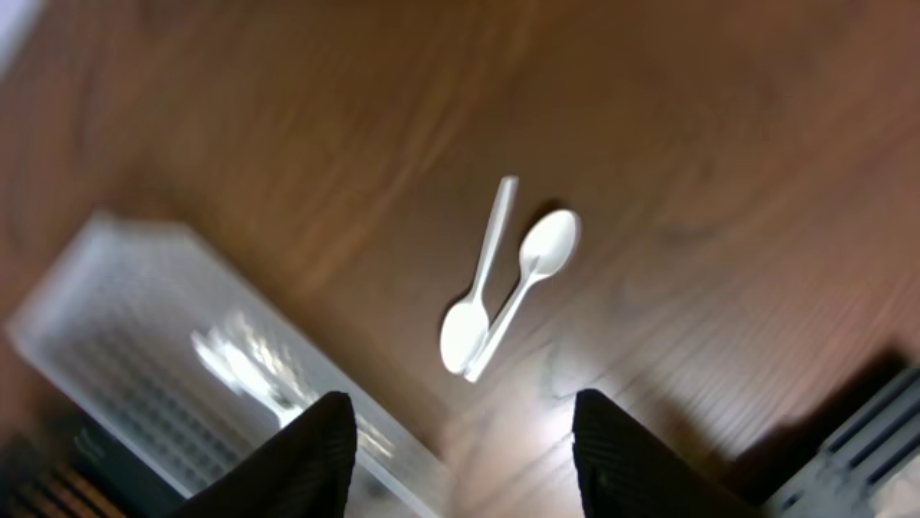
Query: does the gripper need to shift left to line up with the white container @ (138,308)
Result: yes
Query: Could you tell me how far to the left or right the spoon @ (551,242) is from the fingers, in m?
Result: 0.078 meters to the right
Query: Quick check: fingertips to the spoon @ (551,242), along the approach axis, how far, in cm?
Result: 28.8 centimeters
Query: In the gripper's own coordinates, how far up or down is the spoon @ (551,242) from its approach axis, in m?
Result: 0.080 meters down
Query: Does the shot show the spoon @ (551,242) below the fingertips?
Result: no
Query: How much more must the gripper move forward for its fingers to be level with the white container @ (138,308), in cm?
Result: 29.6 centimeters
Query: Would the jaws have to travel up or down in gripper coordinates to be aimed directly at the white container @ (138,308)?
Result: down
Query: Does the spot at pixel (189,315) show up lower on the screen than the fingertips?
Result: no
